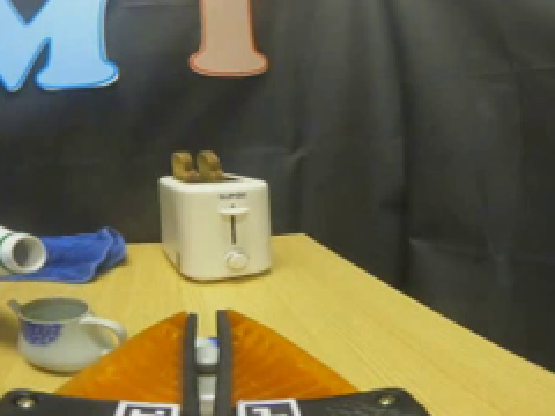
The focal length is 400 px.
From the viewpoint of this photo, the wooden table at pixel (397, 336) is 349 mm away.
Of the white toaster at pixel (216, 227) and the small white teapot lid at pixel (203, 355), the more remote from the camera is the white toaster.
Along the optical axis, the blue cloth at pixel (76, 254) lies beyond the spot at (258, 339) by 402 mm.
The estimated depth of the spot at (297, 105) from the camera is 750 mm.
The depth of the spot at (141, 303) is 434 mm.
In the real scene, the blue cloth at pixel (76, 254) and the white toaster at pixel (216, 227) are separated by 234 mm, point to point.
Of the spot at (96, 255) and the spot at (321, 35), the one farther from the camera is the spot at (321, 35).
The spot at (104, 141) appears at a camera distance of 638 mm.
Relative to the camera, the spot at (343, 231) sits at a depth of 748 mm.
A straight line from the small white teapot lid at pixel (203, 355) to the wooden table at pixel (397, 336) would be 292 mm long.
